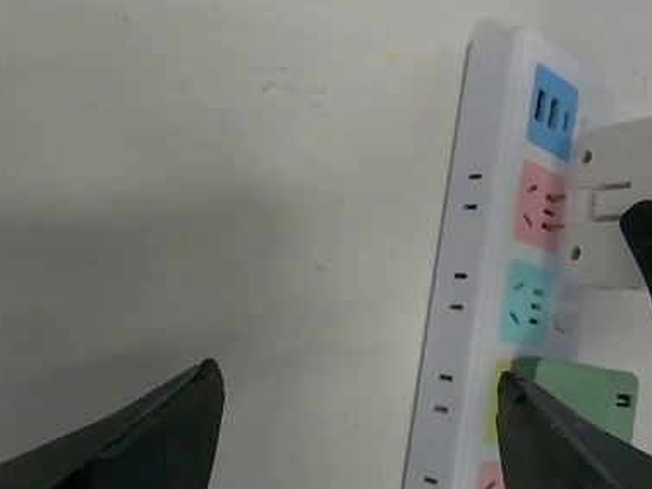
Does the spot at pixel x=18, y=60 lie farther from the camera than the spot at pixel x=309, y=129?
no

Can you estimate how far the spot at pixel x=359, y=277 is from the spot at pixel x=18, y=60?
13.2cm

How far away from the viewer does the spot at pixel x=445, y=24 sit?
28.7cm

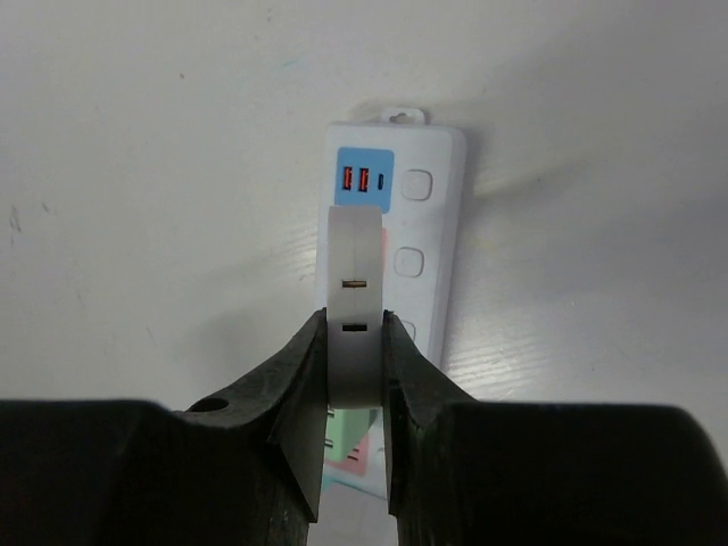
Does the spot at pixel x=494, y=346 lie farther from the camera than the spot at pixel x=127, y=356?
no

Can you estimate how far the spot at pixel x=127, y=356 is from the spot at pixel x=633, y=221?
39.8cm

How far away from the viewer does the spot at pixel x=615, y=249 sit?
23.4cm

